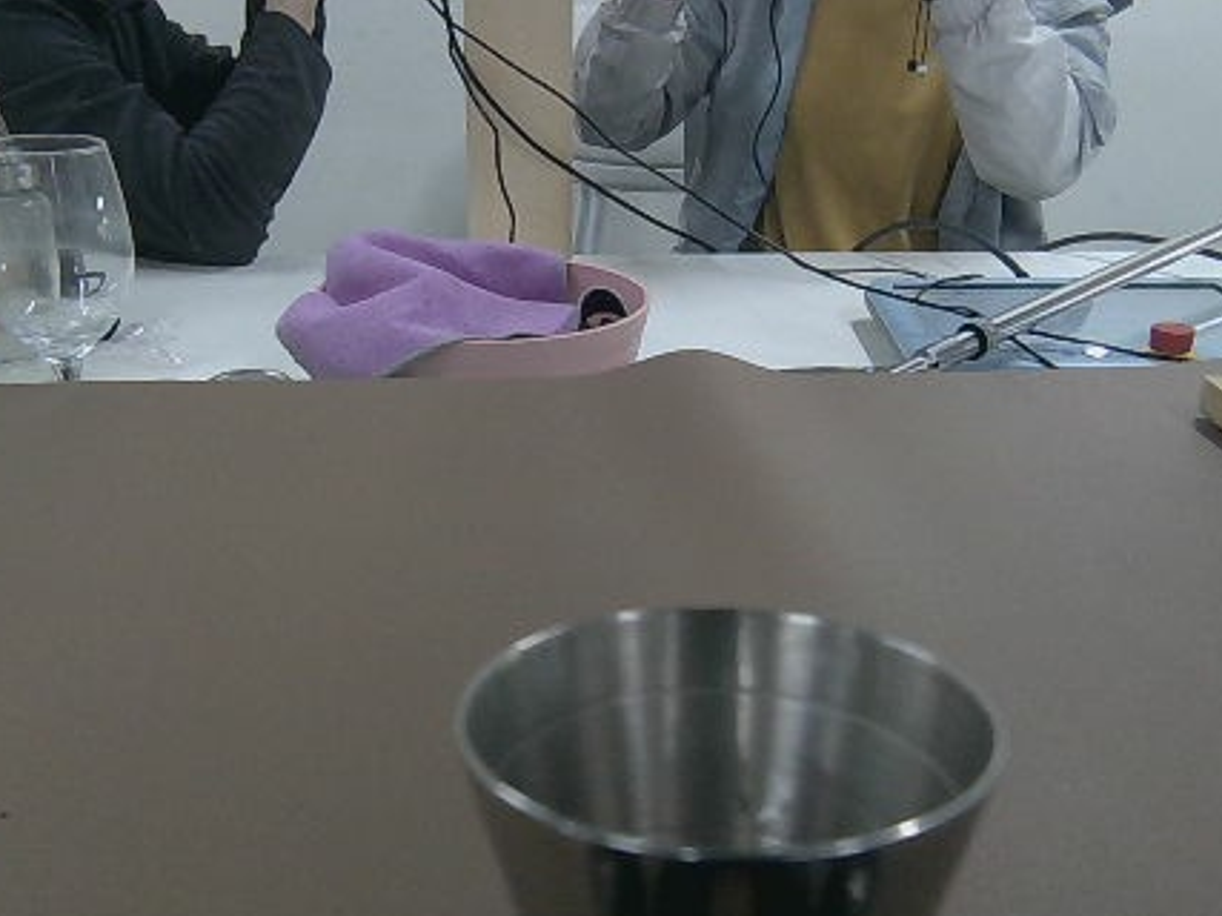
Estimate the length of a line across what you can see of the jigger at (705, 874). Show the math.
Actual size ≈ 5.3 cm
Endpoints: (505, 874), (948, 874)
Size in pixels = 948 − 505 = 443 px
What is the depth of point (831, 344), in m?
1.034
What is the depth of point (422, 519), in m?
0.470
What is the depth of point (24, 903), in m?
0.285
